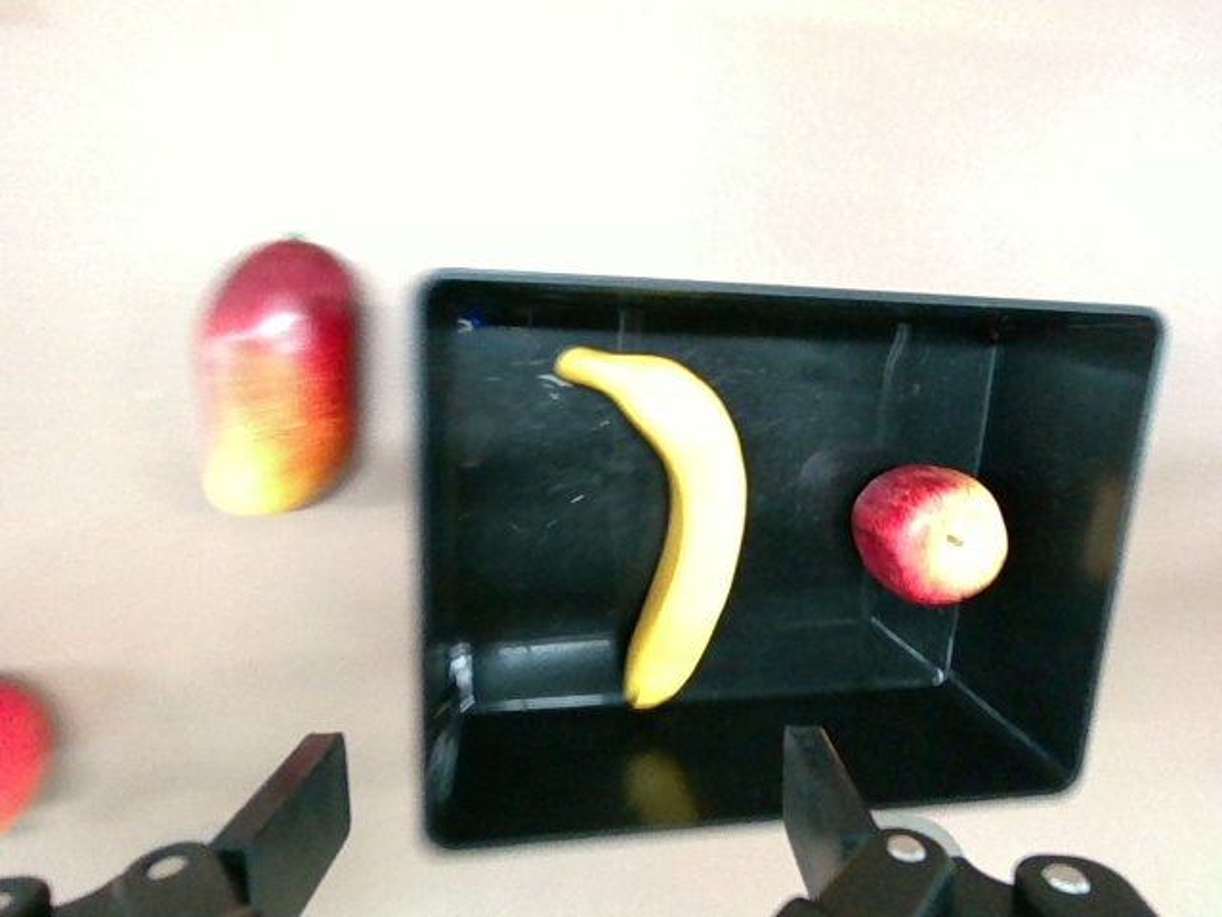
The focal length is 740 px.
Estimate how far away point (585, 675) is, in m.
0.410
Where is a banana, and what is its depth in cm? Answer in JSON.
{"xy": [663, 400], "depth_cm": 35.2}
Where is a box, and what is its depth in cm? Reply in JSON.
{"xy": [961, 702], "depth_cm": 43.5}
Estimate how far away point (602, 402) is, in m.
0.378
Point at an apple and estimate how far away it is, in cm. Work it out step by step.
Location: (930, 539)
Opposite edges: (854, 534), (1007, 534)
Size in pixels = 1007 - 854 = 153 px
Real size ~ 7.3 cm
Depth = focal length * real size / size in pixels = 740 * 7.3 / 153 = 35.3 cm
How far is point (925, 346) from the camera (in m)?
0.403
